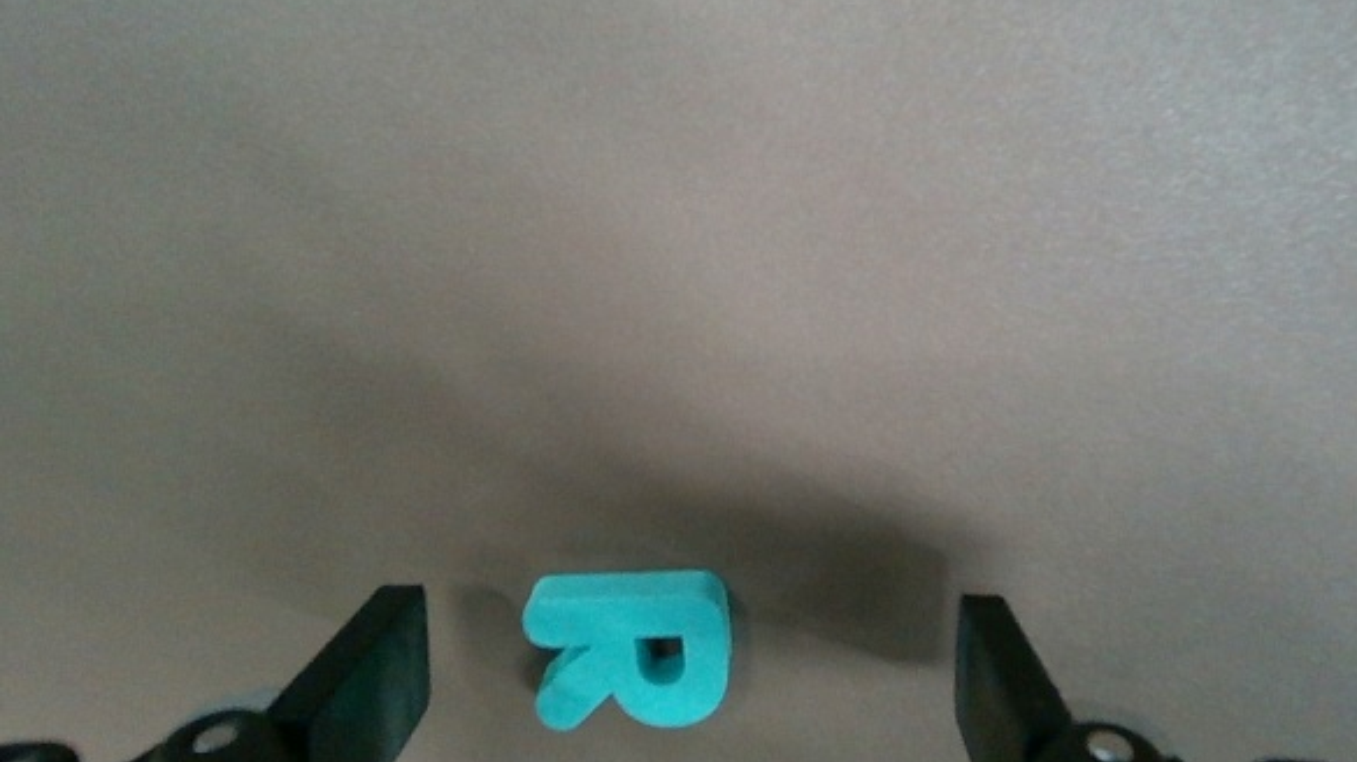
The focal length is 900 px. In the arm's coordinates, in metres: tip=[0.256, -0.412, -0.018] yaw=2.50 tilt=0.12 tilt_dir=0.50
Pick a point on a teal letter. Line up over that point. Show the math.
Teal letter: at (612, 623)
Where the gripper would land: (694, 638)
Offset right in the picture: about -0.012 m
Offset up in the picture: about 0.012 m
Picture right, in the arm's axes = (cos(yaw), sin(yaw)) = (cos(2.50), sin(2.50)) = (-0.801, 0.598)
Picture up, in the arm's axes = (-sin(yaw), cos(yaw)) = (-0.598, -0.801)
Move = offset right * picture right + offset up * picture up = -0.012 * (-0.801, 0.598) + 0.012 * (-0.598, -0.801) = (0.002, -0.017) m
Goal = tip + move = (0.256, -0.412) + (0.002, -0.017) = (0.258, -0.429) m
Length of the move = sqrt(0.002^2 + (-0.017)^2) = 0.017 m
Lined up before the move (within 0.02 m)? 0.017 < 0.02, so yes
